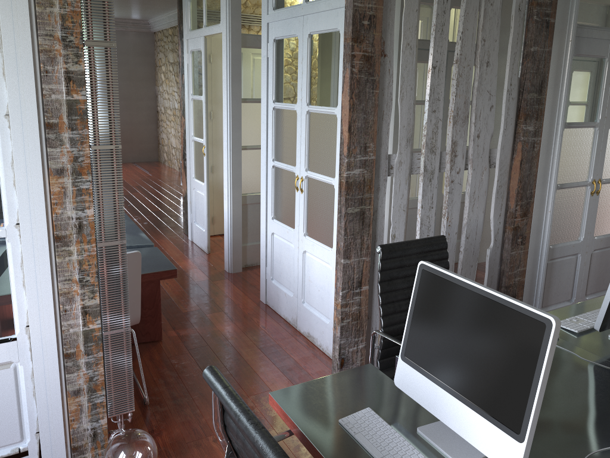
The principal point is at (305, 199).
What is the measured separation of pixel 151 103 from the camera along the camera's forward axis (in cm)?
1162

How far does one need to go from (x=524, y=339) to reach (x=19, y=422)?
2036 mm

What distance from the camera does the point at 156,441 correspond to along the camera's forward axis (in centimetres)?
262

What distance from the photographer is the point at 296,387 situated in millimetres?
1802

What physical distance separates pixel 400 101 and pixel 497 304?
1570 millimetres

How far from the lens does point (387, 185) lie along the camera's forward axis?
4687 mm

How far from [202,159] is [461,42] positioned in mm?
3231

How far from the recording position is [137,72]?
1135cm

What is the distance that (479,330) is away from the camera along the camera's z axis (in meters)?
1.43

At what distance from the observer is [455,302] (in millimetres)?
1516

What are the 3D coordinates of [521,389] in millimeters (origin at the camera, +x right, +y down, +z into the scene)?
(538, 472, 1309)

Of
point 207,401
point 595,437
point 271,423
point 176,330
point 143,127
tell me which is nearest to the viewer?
point 595,437

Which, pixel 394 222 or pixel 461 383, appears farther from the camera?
pixel 394 222

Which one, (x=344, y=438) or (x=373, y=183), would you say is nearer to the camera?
(x=344, y=438)

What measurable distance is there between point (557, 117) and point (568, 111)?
0.21 meters

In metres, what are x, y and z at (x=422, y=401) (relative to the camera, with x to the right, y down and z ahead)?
(0.35, 0.61, 1.59)

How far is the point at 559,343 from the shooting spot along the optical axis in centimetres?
217

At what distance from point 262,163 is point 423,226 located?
155cm

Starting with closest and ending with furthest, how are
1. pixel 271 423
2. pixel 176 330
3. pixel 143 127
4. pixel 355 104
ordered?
pixel 355 104, pixel 271 423, pixel 176 330, pixel 143 127

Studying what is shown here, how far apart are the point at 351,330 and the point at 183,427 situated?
1006 millimetres

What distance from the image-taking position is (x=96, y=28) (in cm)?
206

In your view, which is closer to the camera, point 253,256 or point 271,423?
point 271,423

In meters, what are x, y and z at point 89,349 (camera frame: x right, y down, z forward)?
(-0.92, 0.64, 2.25)
